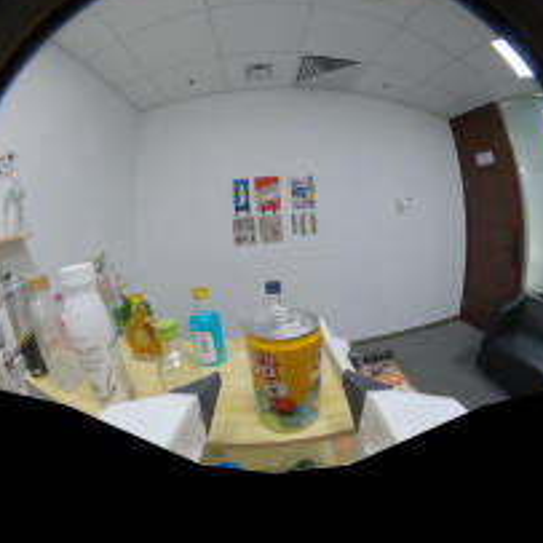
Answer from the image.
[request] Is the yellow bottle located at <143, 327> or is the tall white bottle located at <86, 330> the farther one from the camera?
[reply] The yellow bottle
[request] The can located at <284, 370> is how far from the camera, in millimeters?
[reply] 143 mm
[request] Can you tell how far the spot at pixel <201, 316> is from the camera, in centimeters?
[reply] 26.0 cm
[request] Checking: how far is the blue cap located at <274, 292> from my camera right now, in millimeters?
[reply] 265 mm
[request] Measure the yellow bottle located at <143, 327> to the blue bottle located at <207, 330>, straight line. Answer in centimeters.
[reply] 9.5 cm
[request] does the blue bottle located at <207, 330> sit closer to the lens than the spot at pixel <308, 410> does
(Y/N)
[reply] N
